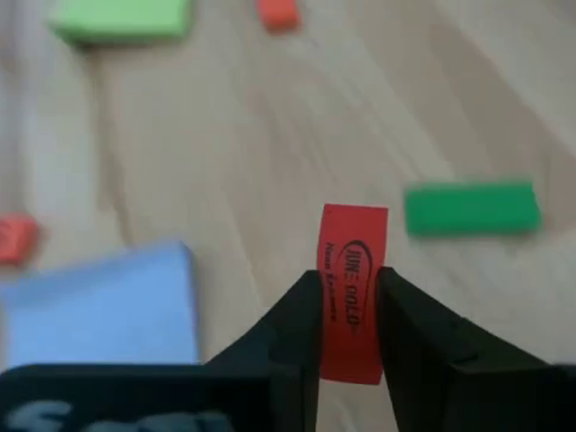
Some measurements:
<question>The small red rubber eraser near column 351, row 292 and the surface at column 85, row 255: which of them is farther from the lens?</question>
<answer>The surface at column 85, row 255</answer>
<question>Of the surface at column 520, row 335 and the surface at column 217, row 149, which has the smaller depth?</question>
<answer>The surface at column 520, row 335</answer>
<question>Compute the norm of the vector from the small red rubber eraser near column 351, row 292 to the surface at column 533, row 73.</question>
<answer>0.150 metres</answer>
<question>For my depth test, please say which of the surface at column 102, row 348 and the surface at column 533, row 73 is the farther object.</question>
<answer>The surface at column 533, row 73</answer>
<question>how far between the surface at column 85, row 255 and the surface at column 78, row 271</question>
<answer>0.012 metres</answer>
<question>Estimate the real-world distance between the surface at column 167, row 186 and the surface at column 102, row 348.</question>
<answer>0.074 metres</answer>
